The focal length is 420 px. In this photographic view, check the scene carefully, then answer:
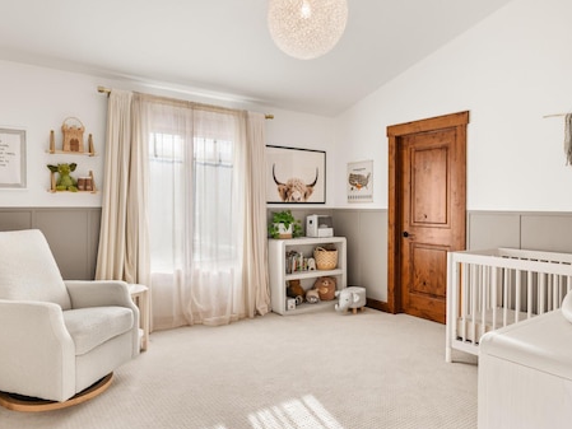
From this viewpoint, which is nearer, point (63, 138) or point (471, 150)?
point (63, 138)

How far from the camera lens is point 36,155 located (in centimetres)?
321

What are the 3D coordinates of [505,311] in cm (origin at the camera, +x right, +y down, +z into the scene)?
(141, 62, 285)

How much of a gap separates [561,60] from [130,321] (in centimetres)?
362

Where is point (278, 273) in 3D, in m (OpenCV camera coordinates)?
(-0.09, 0.62, 4.45)

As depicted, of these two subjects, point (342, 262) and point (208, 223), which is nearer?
point (208, 223)

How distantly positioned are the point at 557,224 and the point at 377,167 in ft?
5.94

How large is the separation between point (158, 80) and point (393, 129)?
2430 millimetres

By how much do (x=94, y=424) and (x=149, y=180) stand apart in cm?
212

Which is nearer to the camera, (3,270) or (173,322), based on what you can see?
(3,270)

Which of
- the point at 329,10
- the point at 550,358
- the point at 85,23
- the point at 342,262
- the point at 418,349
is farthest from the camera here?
the point at 342,262

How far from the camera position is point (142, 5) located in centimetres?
281

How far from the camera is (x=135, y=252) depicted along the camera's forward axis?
3562 millimetres

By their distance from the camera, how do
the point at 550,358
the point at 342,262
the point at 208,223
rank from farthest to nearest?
the point at 342,262 → the point at 208,223 → the point at 550,358

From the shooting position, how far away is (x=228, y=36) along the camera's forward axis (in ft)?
10.8

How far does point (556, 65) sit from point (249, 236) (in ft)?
9.57

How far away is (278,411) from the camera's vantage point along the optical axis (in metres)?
2.35

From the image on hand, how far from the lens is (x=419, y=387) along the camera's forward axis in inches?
108

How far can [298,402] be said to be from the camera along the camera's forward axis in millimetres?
2458

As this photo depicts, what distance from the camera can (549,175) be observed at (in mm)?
3402

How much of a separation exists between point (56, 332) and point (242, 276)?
7.44 feet

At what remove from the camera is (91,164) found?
3472 mm

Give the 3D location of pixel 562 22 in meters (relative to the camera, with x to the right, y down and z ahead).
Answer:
(2.04, -1.43, 3.28)
